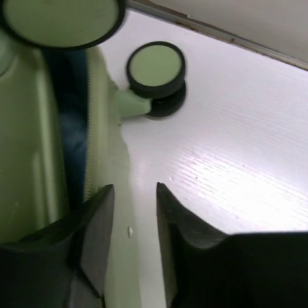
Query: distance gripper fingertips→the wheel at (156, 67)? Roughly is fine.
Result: 13 centimetres.
